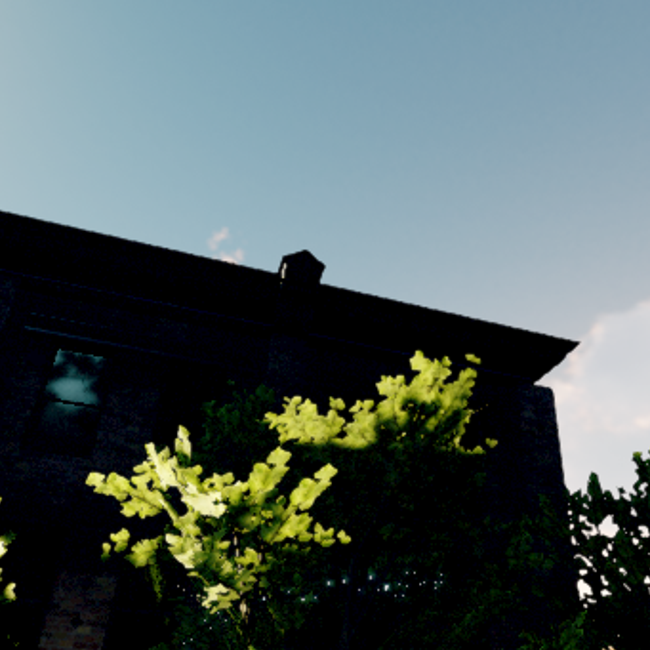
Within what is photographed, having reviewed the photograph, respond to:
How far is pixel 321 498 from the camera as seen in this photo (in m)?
6.08

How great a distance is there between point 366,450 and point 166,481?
6.60ft

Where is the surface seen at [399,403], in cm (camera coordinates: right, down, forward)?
(79, 85, 628)

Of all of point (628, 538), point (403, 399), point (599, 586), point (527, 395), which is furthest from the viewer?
point (527, 395)

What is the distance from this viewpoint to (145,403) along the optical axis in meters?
10.1

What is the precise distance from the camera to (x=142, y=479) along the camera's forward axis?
6032mm

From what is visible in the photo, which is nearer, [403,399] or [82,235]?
[403,399]

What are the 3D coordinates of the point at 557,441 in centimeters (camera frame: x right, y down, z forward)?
(456, 234, 1157)

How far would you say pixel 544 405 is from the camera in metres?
11.9

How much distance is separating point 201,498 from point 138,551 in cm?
177

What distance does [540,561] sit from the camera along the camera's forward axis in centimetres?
784

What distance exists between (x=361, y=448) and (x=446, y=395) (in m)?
1.09

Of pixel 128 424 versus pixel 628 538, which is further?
pixel 128 424

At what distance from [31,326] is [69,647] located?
496cm

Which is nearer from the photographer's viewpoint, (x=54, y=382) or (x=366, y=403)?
(x=366, y=403)

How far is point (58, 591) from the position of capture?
835cm

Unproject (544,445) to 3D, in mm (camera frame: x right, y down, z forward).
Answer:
(4248, 2382, 11437)

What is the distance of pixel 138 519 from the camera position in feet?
29.3

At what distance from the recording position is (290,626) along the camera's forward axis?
5533 mm

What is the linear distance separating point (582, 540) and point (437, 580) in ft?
9.99

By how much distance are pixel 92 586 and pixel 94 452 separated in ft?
6.54

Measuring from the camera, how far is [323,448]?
240 inches

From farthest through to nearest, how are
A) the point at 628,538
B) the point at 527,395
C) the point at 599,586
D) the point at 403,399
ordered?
the point at 527,395 → the point at 599,586 → the point at 628,538 → the point at 403,399
